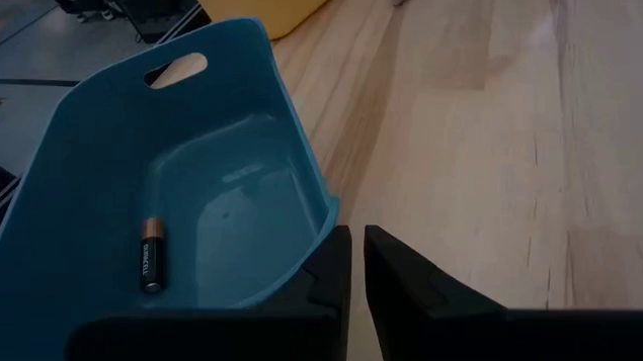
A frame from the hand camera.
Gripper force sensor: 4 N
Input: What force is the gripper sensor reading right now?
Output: The gripper force sensor reads 4 N.
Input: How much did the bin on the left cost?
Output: I can't tell its price from a photo.
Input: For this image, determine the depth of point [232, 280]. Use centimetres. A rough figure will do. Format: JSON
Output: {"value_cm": 19}
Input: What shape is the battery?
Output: A cylinder.
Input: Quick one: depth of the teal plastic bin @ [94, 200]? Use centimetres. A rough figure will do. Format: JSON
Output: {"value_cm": 21}
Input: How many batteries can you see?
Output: Just one.
